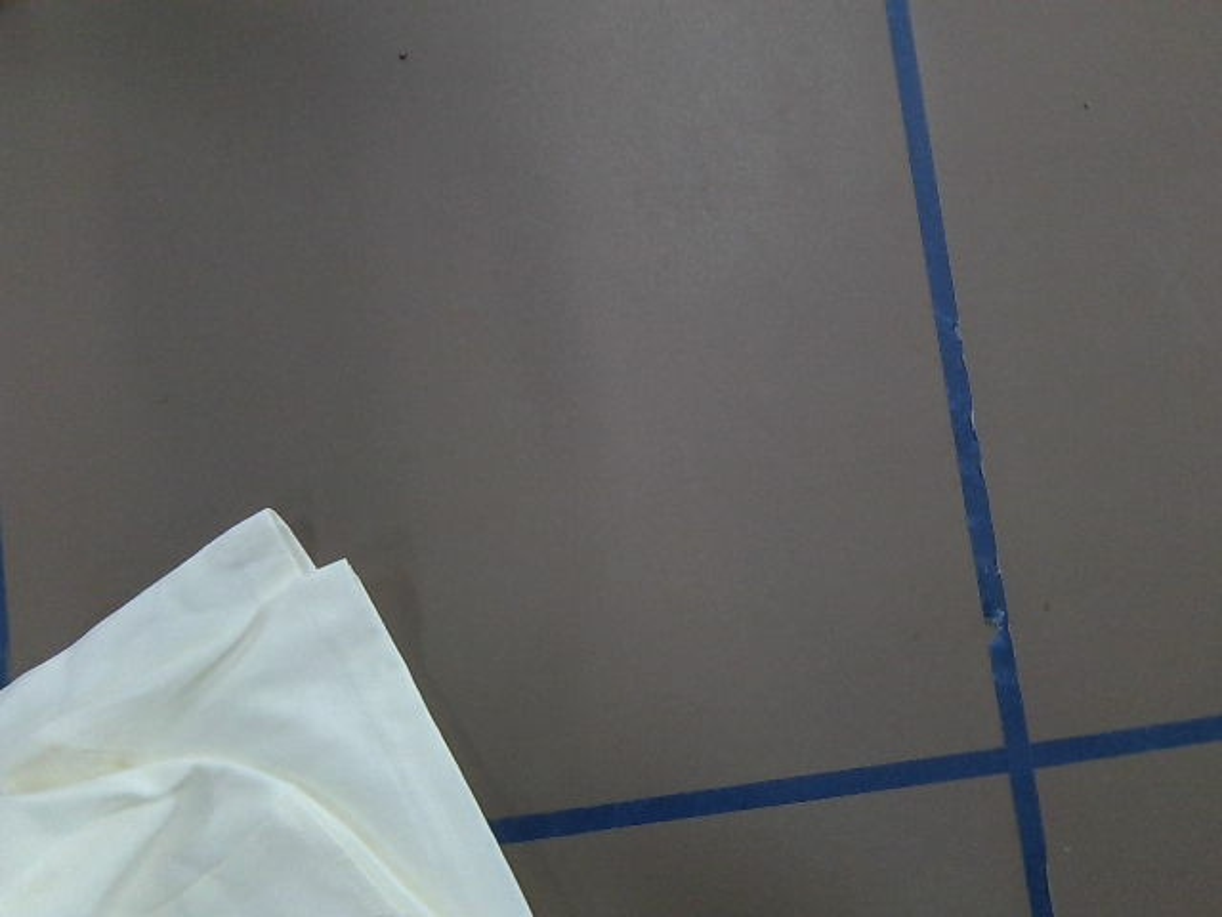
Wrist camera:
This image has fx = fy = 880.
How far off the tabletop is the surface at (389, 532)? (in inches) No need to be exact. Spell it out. Zero inches.
